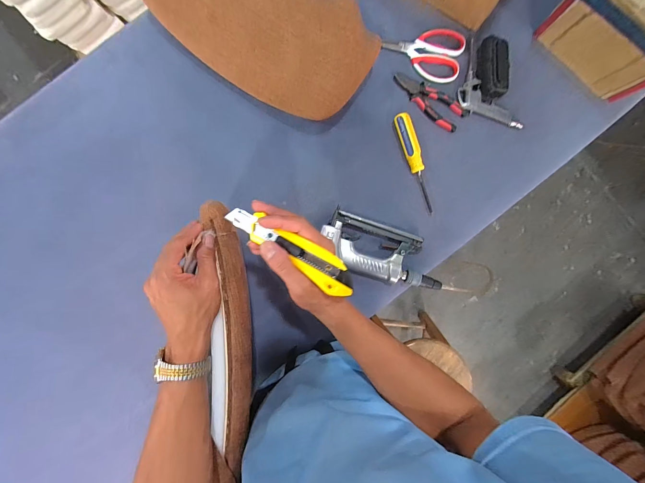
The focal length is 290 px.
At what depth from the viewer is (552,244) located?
1.29m

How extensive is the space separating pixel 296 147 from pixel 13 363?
28.59 inches

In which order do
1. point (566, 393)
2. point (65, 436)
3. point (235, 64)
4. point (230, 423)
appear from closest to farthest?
point (230, 423)
point (235, 64)
point (65, 436)
point (566, 393)

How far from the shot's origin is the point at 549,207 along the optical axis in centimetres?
127.0

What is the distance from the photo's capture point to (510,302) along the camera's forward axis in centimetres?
131.5

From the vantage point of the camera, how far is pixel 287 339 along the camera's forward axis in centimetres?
57.2

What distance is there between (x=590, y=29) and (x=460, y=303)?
103.8cm

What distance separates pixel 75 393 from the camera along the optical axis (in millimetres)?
592

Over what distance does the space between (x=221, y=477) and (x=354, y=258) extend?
0.36 meters

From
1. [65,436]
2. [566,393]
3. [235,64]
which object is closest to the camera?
[235,64]

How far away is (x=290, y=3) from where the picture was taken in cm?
51.3

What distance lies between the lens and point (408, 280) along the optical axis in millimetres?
546

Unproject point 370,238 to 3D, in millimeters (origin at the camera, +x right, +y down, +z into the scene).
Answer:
(94, -5, 565)

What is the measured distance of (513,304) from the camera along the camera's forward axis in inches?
51.51

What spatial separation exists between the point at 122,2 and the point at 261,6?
99.3 centimetres

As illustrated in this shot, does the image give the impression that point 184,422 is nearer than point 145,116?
Yes

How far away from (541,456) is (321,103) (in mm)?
531

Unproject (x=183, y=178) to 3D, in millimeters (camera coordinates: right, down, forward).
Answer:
(-293, -132, 604)

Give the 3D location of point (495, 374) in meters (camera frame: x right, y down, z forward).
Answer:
(0.763, 0.590, 1.265)

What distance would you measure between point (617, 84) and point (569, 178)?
0.94 meters

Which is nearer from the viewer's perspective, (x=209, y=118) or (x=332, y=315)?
(x=332, y=315)

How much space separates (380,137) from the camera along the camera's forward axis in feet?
1.86

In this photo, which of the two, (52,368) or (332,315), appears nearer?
(332,315)
